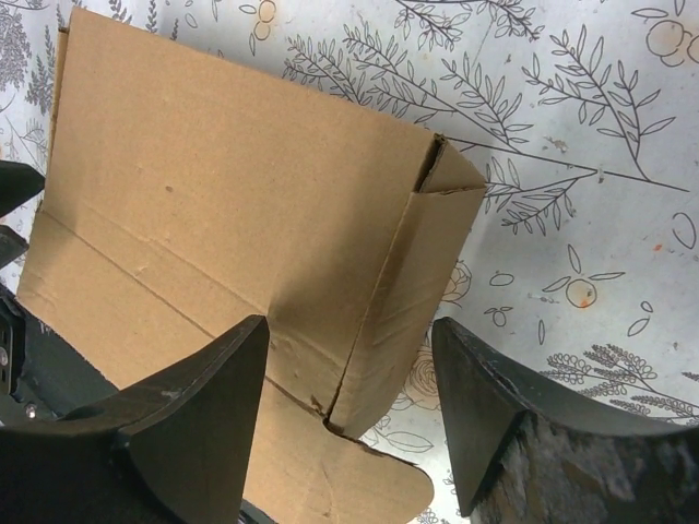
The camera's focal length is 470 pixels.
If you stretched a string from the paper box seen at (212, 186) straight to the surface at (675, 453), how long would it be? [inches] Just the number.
5.8
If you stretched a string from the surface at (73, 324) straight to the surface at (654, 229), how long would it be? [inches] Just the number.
9.0
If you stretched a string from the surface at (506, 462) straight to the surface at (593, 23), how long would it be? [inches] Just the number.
5.2
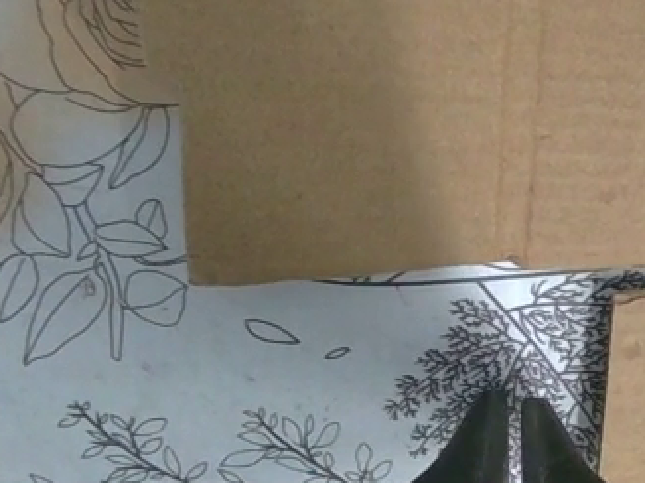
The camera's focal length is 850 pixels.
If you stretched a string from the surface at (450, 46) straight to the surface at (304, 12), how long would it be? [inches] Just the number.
0.8
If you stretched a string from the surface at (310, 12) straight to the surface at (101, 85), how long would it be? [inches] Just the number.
1.2
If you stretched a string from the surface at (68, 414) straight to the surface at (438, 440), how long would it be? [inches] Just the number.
2.4
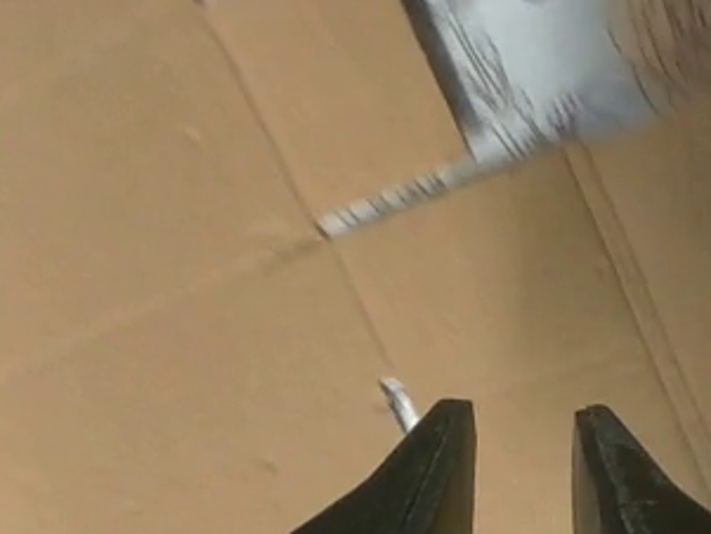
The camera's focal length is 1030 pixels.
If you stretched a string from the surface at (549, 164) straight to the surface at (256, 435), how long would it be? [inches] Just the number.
3.5
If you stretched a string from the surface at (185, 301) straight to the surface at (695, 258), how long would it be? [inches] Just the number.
4.1
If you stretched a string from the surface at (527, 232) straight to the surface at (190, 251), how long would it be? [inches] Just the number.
2.8
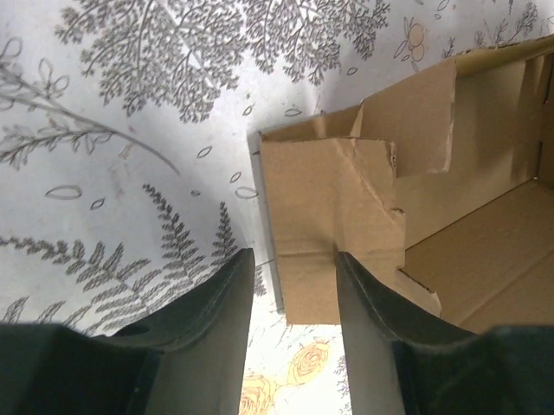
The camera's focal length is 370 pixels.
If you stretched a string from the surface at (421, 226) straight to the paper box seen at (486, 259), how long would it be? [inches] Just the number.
1.6
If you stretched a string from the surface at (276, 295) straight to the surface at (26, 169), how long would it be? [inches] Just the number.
4.2
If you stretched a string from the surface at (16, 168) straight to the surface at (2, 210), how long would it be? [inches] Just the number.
0.5
